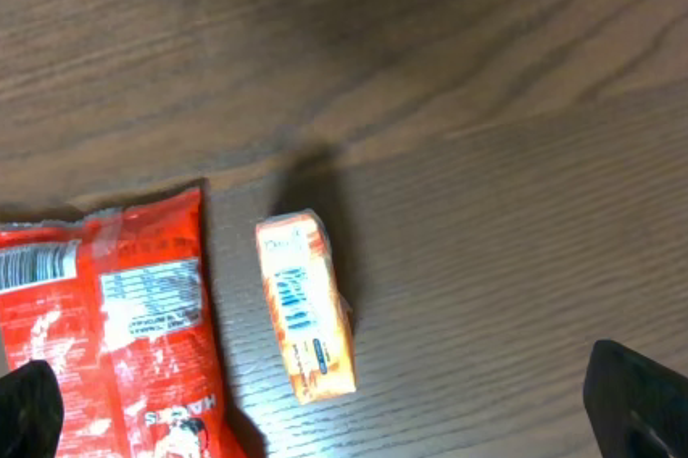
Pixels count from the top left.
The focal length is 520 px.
Q: Reading this image like a line of English text, which would you reach first, the red pouch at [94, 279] or the packet at [302, 294]?
A: the red pouch
Q: Seen from the camera, in which direction would pushing the packet at [302, 294] sideways first bring it nearer to the red pouch: right or left?
A: left
